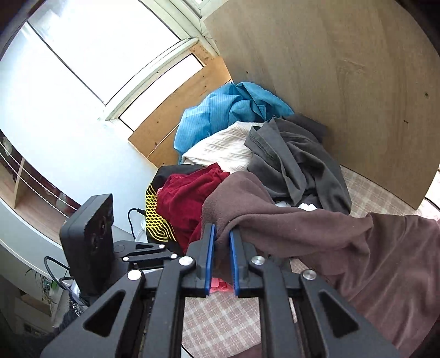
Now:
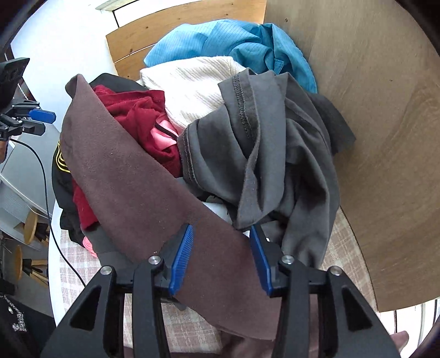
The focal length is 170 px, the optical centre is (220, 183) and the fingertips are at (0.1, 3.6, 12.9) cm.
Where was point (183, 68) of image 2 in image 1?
[213, 143]
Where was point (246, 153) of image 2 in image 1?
[279, 170]
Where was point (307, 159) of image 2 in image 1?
[306, 156]
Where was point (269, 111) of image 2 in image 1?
[277, 145]
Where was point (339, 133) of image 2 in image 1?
[317, 129]
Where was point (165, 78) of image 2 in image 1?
[207, 154]
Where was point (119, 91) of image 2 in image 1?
[188, 173]
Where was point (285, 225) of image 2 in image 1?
[316, 193]
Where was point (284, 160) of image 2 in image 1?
[296, 163]
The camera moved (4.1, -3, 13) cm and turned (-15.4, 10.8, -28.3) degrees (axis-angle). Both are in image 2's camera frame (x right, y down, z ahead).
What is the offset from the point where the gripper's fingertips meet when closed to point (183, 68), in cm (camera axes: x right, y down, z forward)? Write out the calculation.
In image 1: (213, 143)
Lens distortion: too large to triangulate
Depth ≈ 19.2 cm
Right of the camera ≈ -5.1 cm
Down from the camera ≈ -15.7 cm
From the fingertips = (right, down, depth) - fingertips = (-5.1, -15.7, 19.2) - (0.1, 3.6, 12.9) = (-5.2, -19.3, 6.3) cm
Between the fingers? no
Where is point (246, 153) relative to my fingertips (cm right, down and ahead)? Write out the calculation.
In image 1: (279, 170)
Lens distortion: too large to triangulate
Depth ≈ 13.1 cm
Right of the camera = (x - centre x) × depth / focal length = (246 - 220) × 13.1 / 170 = 2.0 cm
Down from the camera = (y - centre y) × depth / focal length = (153 - 183) × 13.1 / 170 = -2.3 cm
From the fingertips = (right, down, depth) - fingertips = (2.0, -2.3, 13.1) - (0.1, 3.6, 12.9) = (1.9, -5.9, 0.2) cm
Between the fingers? no
